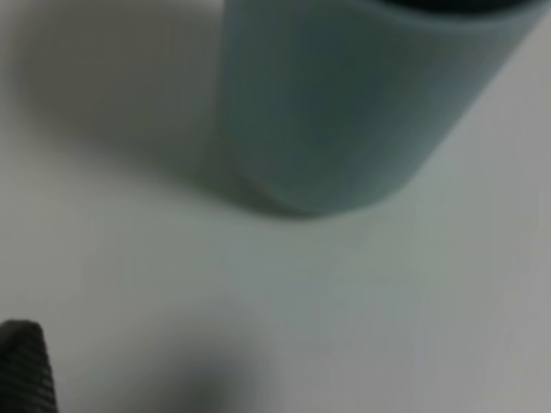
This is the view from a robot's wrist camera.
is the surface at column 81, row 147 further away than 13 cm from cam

yes

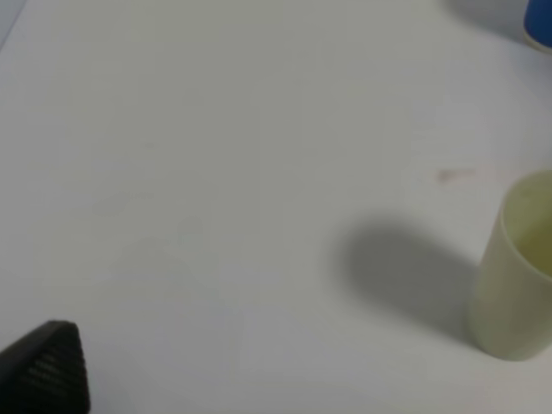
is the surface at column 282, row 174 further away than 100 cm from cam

no

